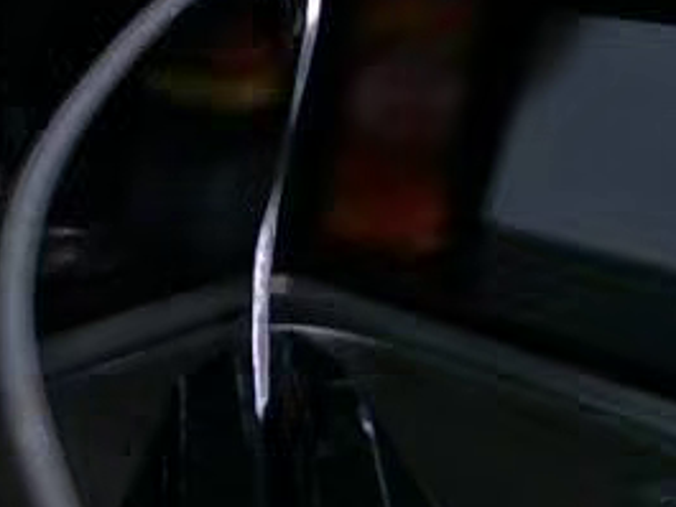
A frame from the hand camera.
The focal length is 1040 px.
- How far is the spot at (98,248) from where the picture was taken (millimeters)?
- 626 millimeters
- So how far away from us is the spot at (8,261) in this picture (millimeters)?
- 401 millimeters
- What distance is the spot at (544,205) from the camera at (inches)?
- 34 inches
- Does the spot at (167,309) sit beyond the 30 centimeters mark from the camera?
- Yes
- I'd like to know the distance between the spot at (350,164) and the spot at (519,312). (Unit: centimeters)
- 15 centimeters
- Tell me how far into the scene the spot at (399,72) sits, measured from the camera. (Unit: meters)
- 0.72 meters
